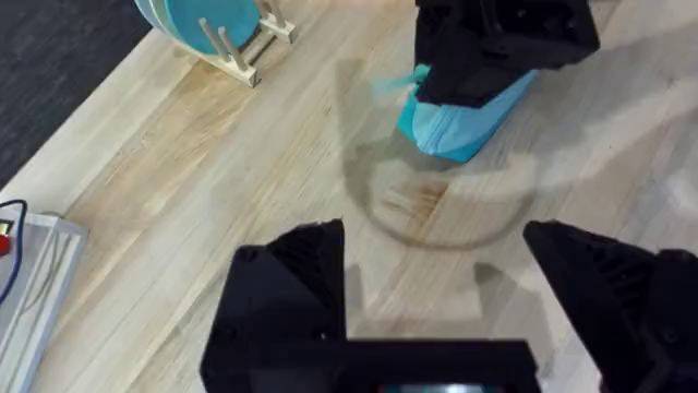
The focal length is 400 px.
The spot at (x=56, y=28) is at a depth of 177.6 cm.
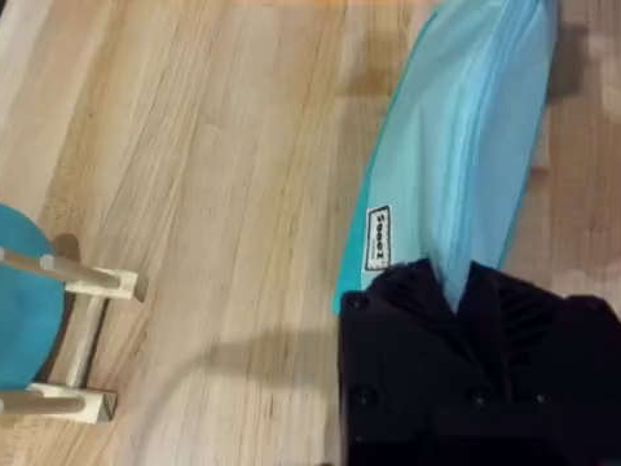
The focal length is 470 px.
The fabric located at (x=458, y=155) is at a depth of 17.7 cm.
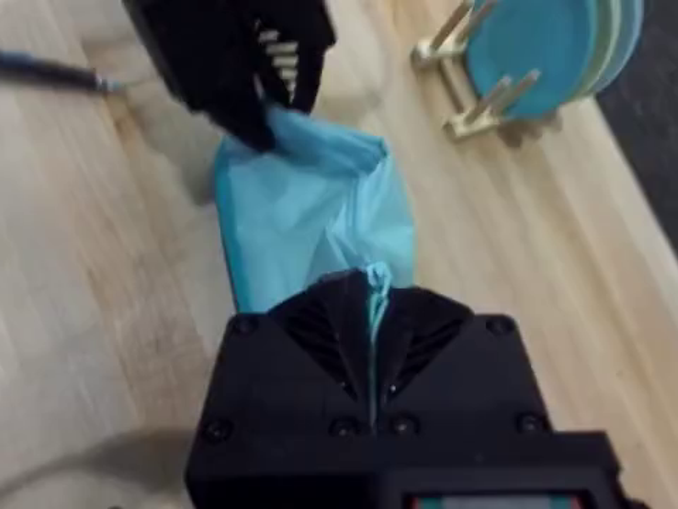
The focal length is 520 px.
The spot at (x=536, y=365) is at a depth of 38.6 cm.
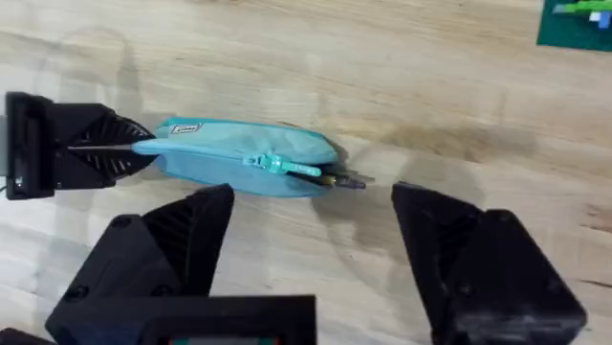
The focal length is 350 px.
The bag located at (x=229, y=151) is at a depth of 36.5 cm.
